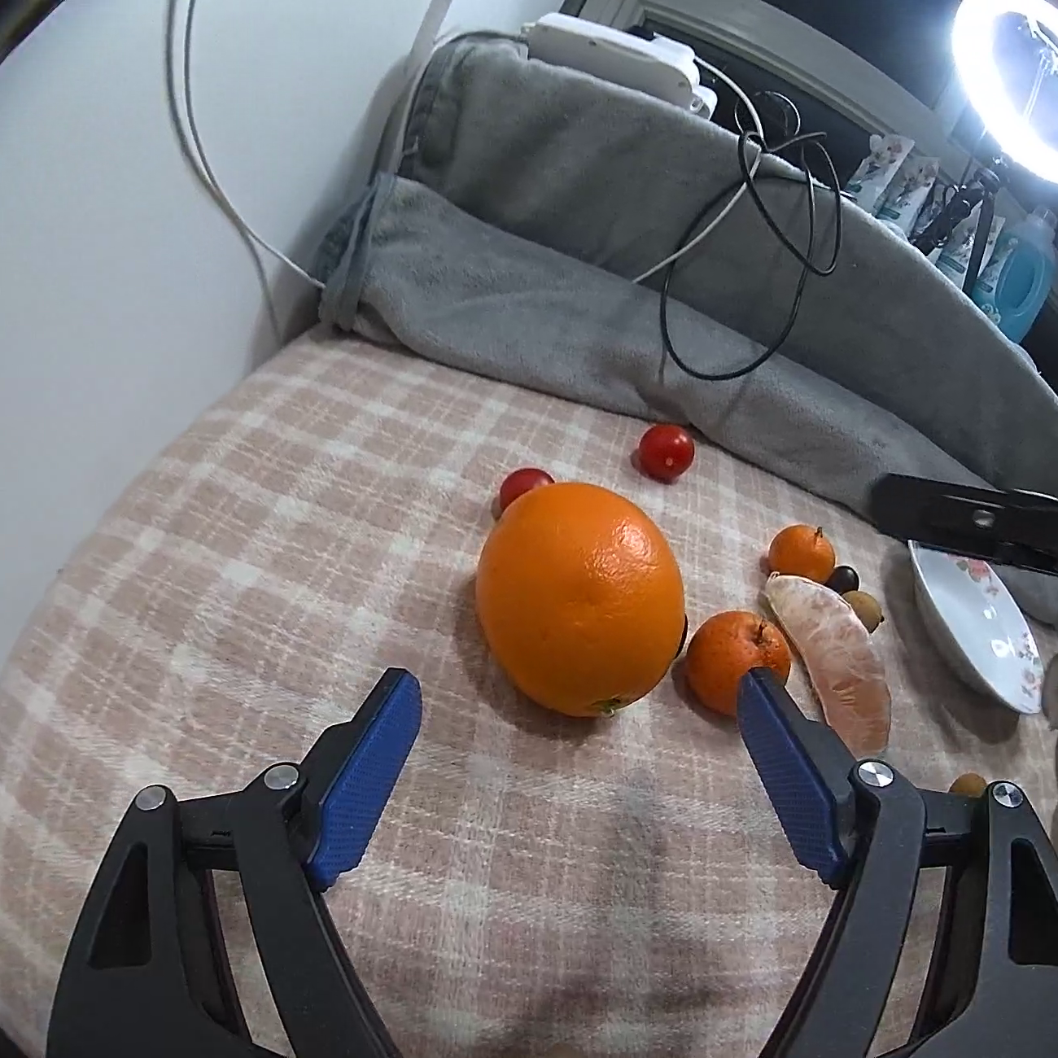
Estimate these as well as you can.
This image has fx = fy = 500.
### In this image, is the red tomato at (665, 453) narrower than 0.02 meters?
nope

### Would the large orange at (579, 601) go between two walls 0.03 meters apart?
nope

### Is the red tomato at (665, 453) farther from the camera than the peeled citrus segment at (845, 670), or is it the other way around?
the red tomato

